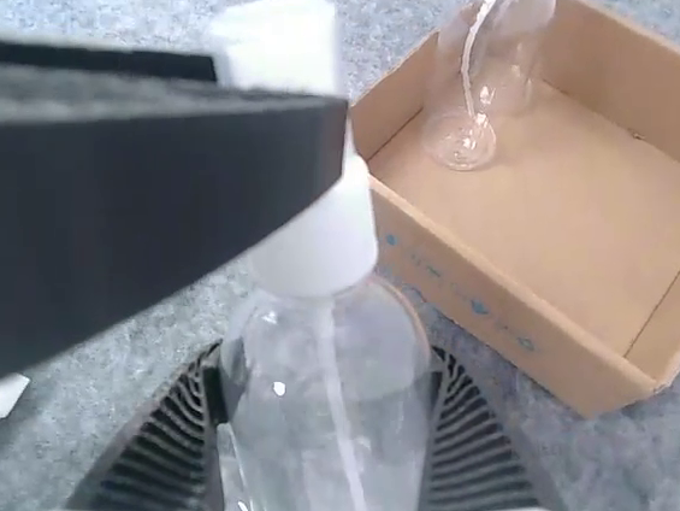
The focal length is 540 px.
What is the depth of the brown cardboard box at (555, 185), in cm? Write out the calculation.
Real size ~ 17.4 cm
Edges: (456, 321), (662, 40)
Size in pixels = sqrt((662 - 456)**2 + (321 - 40)**2) = 348 px
Depth = focal length * real size / size in pixels = 540 * 17.4 / 348 = 27.0 cm
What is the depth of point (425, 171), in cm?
29.3
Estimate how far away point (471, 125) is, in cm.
30.8
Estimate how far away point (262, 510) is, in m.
0.12
